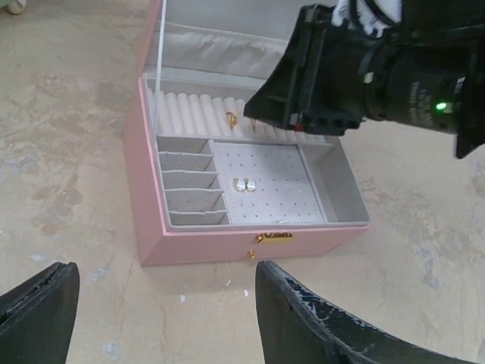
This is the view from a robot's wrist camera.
Current distance from fingertips to the pink jewelry box at x=245, y=189?
(a) 27.8 cm
(b) 13.1 cm
(c) 19.1 cm
(d) 9.0 cm
a
